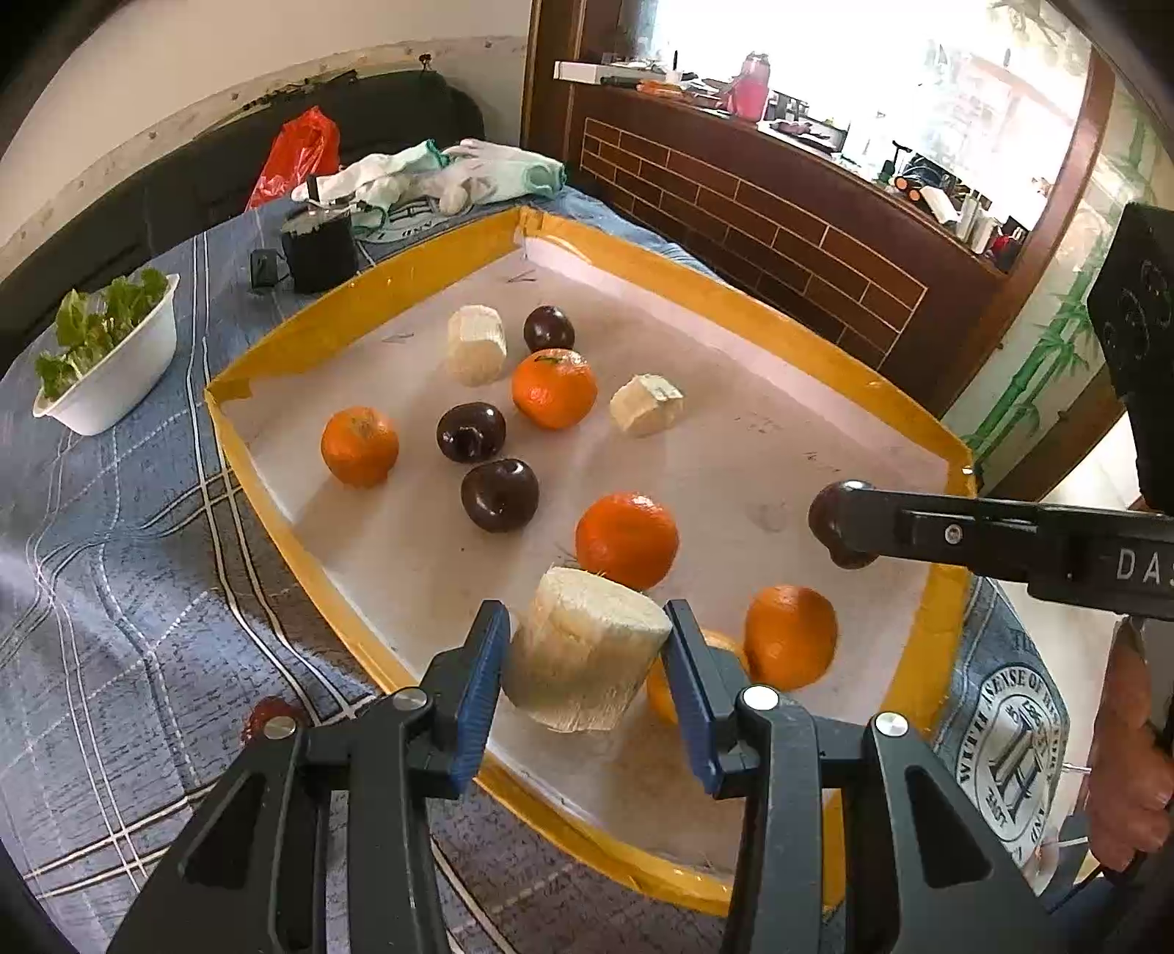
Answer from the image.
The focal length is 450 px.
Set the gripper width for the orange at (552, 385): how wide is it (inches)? 1.4
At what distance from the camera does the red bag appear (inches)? 23.9
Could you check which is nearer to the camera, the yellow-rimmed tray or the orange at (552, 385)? orange
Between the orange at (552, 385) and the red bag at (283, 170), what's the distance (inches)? 39.1
